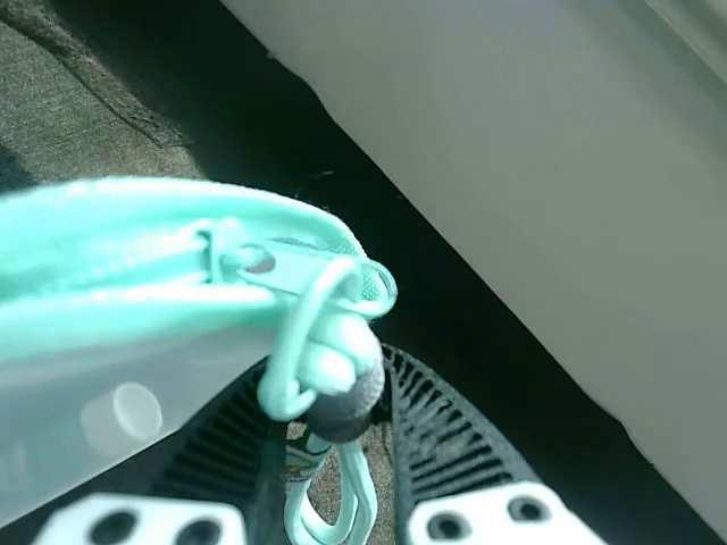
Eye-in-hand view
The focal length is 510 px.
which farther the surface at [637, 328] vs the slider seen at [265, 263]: the surface at [637, 328]
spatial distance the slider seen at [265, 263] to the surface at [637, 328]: 34cm
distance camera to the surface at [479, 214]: 40cm
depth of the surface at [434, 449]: 9cm
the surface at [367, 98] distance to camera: 41cm
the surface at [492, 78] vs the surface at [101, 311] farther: the surface at [492, 78]
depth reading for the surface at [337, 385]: 11cm
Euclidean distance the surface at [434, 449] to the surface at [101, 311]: 7cm
